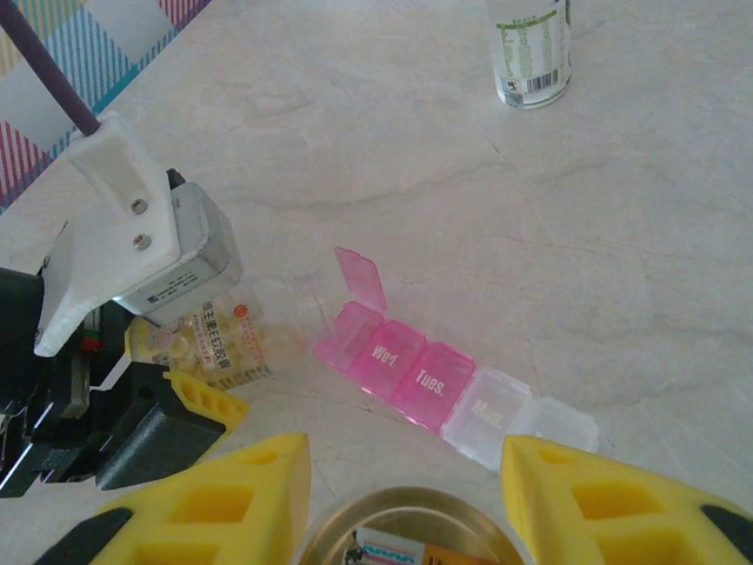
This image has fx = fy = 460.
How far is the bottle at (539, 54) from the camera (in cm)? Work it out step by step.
Physical size ≈ 4.9 cm
Endpoints: (492, 54), (570, 54)
Size in pixels = 570 - 492 = 78 px
Distance = focal length × physical size / size in pixels = 460 × 4.9 / 78 = 28.9 cm
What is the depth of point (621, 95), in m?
0.300
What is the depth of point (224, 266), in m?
0.167
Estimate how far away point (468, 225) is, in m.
0.290
